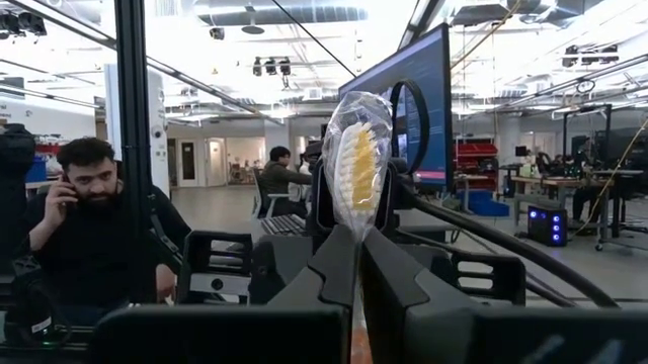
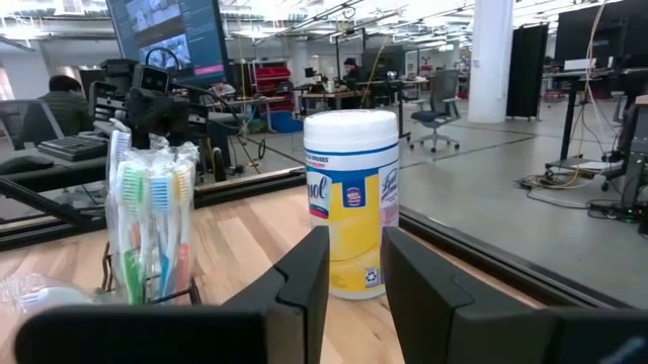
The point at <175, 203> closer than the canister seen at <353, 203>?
Yes.
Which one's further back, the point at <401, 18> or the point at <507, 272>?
The point at <401, 18>.
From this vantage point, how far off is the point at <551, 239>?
Approximately 7.5 feet.
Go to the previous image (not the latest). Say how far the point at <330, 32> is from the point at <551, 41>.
Approximately 9.6 feet.
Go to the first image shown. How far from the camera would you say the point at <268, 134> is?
Approximately 16.5 feet.
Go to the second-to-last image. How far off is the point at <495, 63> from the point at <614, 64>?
Approximately 4.9 feet.
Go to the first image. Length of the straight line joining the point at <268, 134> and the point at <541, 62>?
Approximately 13.3 feet.
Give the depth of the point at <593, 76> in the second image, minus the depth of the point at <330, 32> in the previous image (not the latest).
-3.3 feet.
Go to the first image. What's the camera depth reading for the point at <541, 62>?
Approximately 15.1 feet.
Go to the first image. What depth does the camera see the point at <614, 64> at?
Approximately 14.3 feet.
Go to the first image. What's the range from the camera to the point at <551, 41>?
Approximately 13.9 feet.
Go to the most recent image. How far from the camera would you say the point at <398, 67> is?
Approximately 16.2 feet.
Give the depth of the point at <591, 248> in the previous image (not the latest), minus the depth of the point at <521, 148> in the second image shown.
-2.1 feet.
